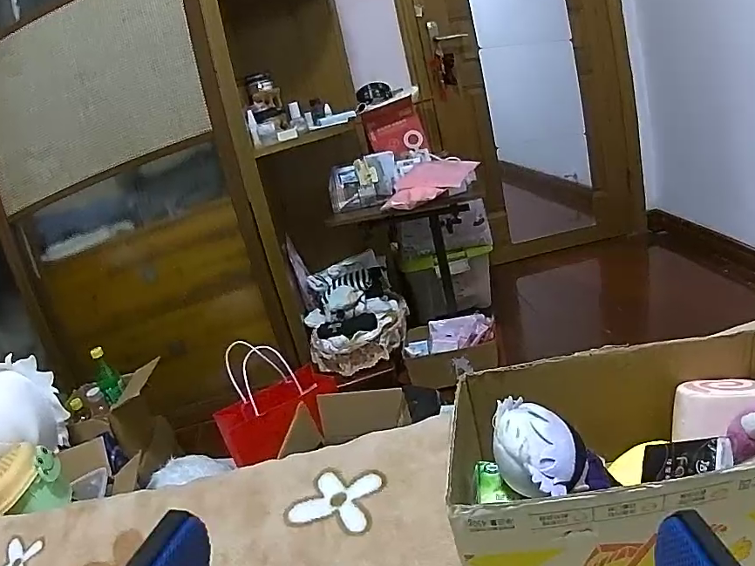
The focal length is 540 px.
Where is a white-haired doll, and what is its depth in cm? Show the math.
Location: (532, 446)
Opposite edges: (508, 487), (575, 429)
Apparent size = √((575 - 508)² + (487 - 429)²) = 89 px
Actual size ≈ 5.2 cm
Depth = focal length · actual size / apparent size = 540 · 5.2 / 89 = 31.6 cm
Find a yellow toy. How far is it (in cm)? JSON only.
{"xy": [632, 463], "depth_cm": 36.7}
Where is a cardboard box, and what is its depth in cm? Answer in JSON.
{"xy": [641, 550], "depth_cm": 29.1}
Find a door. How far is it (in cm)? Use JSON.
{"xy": [510, 53], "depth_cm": 179.9}
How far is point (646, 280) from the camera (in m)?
1.816
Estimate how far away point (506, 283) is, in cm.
199.3
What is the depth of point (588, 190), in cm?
211.4
